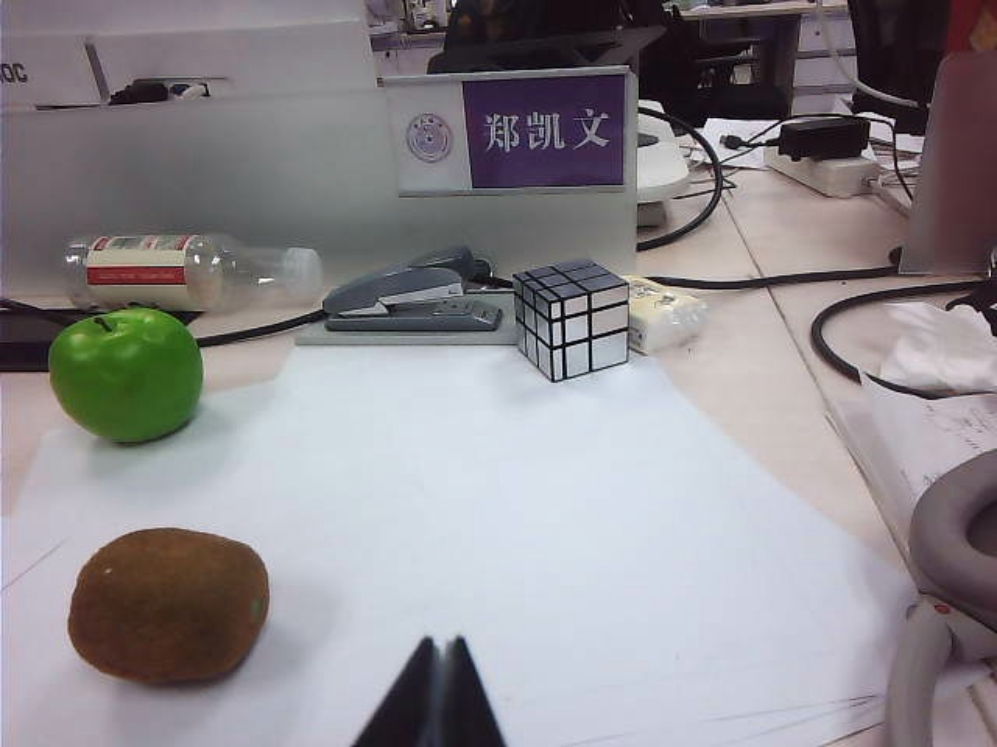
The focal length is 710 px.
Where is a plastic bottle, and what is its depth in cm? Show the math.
Pixel: (167, 271)
Endpoints: (66, 272), (321, 272)
Size in pixels = 321 - 66 = 255 px
Physical size: about 20.9 cm
Distance from the camera = focal length * physical size / size in pixels = 710 * 20.9 / 255 = 58.2 cm
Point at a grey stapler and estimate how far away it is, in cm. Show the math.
Pixel: (416, 296)
Endpoints: (412, 260), (412, 330)
Size in pixels = 330 - 260 = 70 px
Physical size: about 5.3 cm
Distance from the camera = focal length * physical size / size in pixels = 710 * 5.3 / 70 = 53.8 cm
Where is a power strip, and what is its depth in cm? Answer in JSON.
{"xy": [835, 178], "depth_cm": 75.2}
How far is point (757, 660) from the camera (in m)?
0.27
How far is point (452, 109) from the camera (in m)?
0.54
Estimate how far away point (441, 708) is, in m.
0.08
